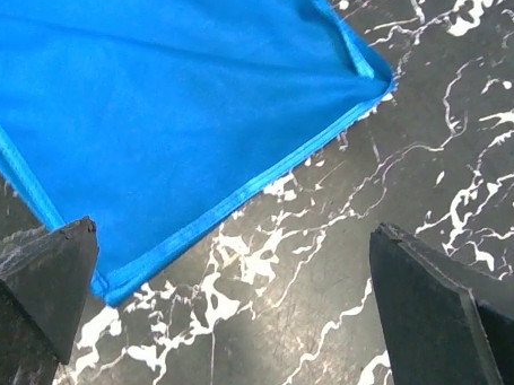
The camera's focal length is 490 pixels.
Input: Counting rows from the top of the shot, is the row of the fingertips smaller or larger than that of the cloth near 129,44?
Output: Larger
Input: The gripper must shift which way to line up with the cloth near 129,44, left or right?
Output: left
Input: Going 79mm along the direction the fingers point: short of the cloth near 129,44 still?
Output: Yes
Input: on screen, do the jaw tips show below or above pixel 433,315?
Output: Above
